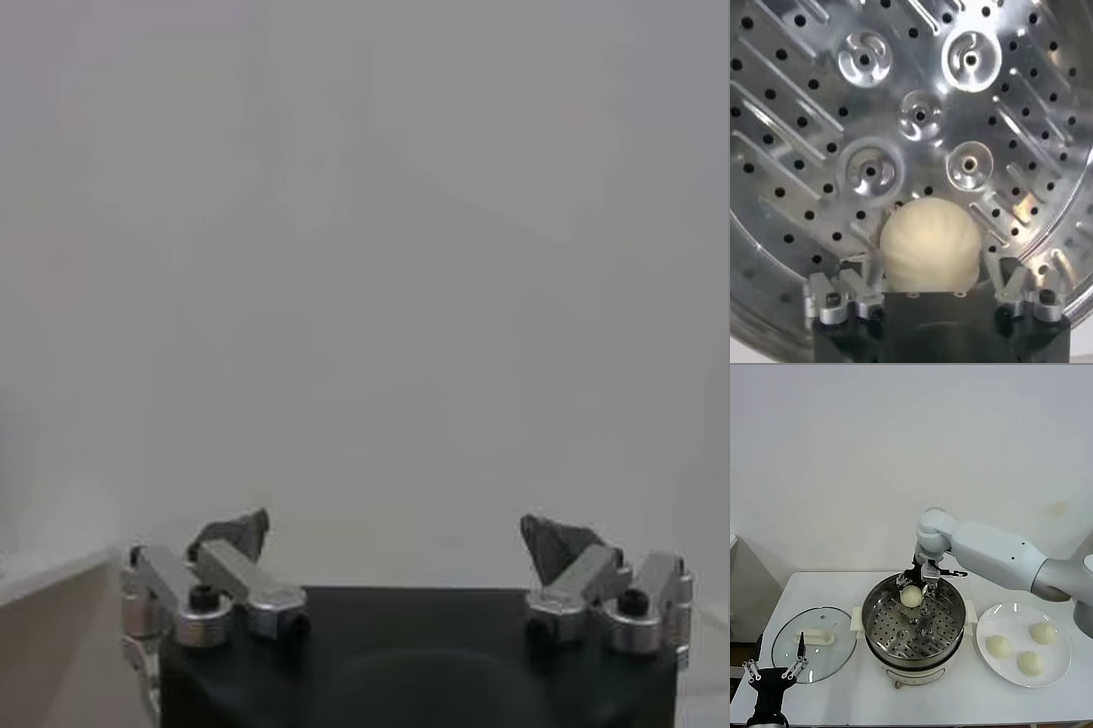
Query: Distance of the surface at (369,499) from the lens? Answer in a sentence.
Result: Along the camera's viewing axis, the surface at (369,499) is 27.2 inches out.
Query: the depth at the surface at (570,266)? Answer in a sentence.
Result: The camera is separated from the surface at (570,266) by 26.2 inches.
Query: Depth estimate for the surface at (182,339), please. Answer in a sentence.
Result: The range from the camera to the surface at (182,339) is 28.6 inches.
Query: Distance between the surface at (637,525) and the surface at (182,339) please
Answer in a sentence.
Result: From the surface at (637,525) to the surface at (182,339) it is 20.4 inches.
